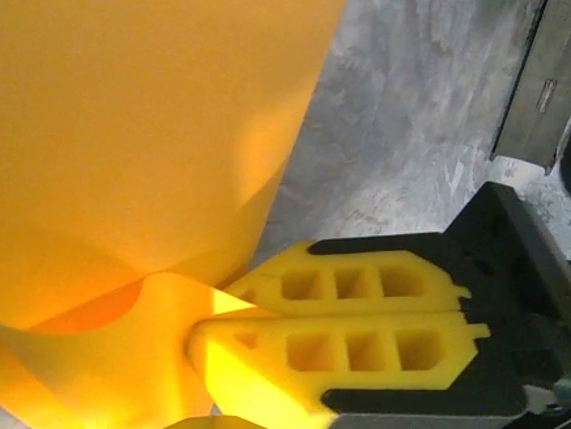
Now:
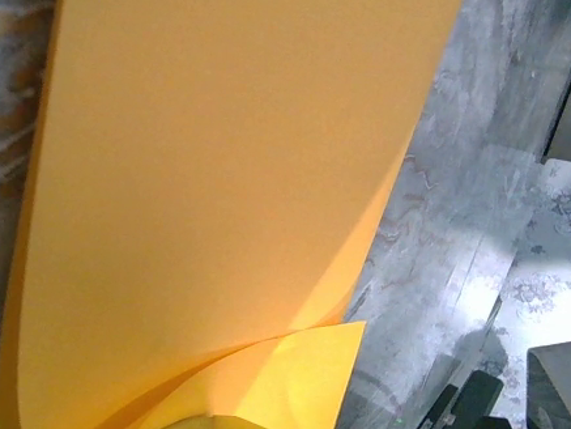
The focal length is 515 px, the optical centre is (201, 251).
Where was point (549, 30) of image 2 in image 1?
[479, 26]
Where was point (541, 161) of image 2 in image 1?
[490, 158]
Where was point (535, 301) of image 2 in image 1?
hidden
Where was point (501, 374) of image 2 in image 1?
hidden
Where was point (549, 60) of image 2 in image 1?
[483, 56]
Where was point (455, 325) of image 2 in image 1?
hidden
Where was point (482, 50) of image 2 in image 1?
[396, 34]
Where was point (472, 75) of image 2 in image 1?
[386, 57]
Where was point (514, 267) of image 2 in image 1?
hidden
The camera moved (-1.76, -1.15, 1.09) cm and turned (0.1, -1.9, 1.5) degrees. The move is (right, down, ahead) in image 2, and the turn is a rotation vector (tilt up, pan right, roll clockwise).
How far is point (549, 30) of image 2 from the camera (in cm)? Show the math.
Match in image 1: (479, 26)
Lens distortion: too large to triangulate
Depth ≈ 22.3 cm
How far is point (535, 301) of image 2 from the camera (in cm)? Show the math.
Match in image 1: hidden, so can't triangulate
Depth ≈ 61.9 cm
